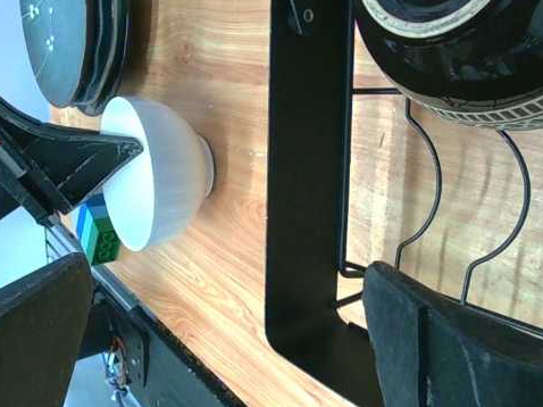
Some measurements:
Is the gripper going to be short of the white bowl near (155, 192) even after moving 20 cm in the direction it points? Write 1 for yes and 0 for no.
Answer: 0
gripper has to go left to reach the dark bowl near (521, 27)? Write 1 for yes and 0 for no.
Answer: 0
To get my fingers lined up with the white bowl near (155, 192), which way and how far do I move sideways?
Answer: left 5.5 cm
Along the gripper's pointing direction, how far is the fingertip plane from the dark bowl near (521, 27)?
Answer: approx. 3.4 cm
